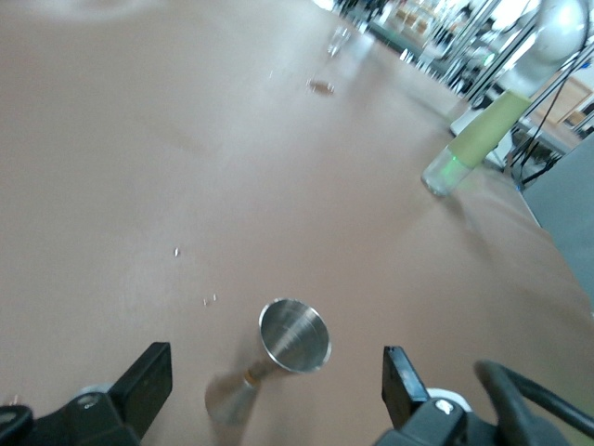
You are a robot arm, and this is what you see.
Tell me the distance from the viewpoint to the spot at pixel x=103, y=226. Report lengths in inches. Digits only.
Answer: 13.2
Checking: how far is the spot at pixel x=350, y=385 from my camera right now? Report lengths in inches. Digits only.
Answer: 13.8
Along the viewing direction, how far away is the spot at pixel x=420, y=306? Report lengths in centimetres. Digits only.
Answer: 48.7
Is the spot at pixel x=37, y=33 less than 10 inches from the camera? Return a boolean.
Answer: False
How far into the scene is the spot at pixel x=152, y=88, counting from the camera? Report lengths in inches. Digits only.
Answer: 20.6
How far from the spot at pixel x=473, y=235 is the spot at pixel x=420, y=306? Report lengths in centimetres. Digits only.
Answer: 31.3
